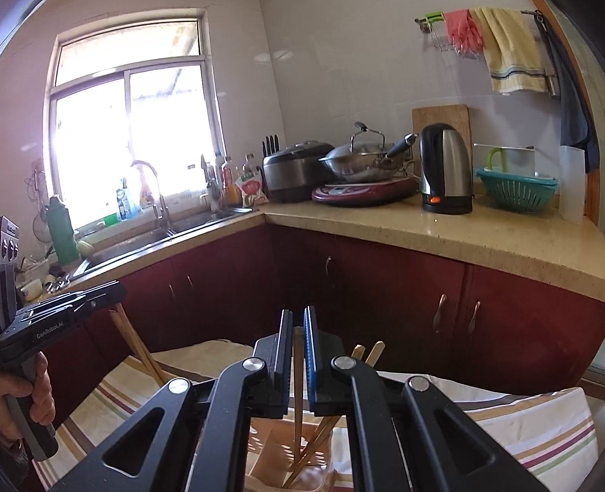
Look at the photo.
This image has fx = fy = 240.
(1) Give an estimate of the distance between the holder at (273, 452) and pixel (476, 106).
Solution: About 43.7in
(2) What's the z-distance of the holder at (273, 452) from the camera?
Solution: About 6.7in
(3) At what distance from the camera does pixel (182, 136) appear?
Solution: About 49.5in
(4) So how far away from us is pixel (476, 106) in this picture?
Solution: About 24.3in
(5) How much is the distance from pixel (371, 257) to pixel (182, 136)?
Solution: About 53.0in
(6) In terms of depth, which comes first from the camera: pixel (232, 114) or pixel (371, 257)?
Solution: Pixel (371, 257)
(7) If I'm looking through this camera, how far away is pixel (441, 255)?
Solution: About 16.2in
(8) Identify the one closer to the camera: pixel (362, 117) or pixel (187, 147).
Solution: Pixel (362, 117)
